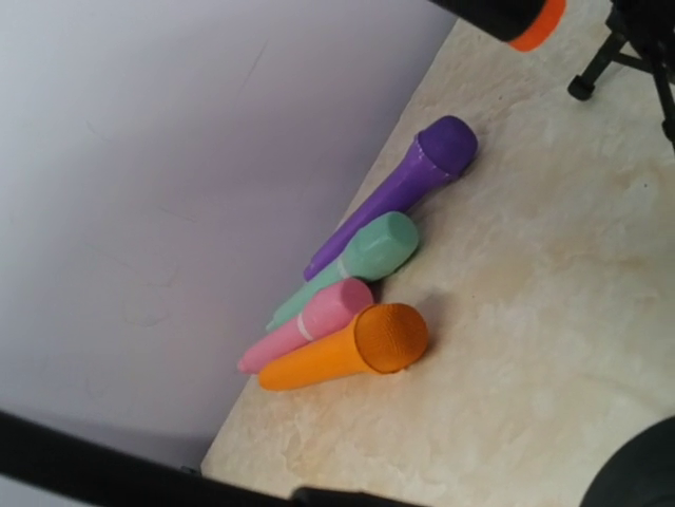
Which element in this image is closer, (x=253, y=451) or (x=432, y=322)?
(x=432, y=322)

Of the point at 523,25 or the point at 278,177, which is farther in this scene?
the point at 278,177

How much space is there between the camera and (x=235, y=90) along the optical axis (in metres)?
0.614

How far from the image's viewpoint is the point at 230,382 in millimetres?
677

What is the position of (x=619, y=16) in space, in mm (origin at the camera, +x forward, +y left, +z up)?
(227, -137, 113)

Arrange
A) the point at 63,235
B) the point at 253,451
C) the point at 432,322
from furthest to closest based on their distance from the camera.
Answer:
the point at 63,235 > the point at 253,451 > the point at 432,322

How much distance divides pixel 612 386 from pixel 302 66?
0.526 meters

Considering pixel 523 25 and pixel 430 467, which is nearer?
pixel 523 25

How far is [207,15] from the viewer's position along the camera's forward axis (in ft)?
1.927

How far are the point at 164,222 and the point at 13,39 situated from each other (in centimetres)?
27.2

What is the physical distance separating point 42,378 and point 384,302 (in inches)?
17.27

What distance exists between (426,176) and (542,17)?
252 millimetres

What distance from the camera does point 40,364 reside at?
59.6cm

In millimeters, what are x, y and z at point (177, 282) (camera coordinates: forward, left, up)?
(633, 186, -34)

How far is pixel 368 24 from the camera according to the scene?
65.0 centimetres

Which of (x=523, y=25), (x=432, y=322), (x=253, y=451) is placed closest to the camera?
(x=523, y=25)

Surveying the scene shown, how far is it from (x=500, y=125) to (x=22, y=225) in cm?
51.6

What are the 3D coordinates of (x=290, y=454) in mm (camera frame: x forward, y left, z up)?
(449, 36, -173)

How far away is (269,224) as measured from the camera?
2.156 ft

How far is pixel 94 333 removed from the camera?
2.006 ft

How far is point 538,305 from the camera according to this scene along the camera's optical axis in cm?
29.5

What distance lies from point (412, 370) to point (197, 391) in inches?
15.26

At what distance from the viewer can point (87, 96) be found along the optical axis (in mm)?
562
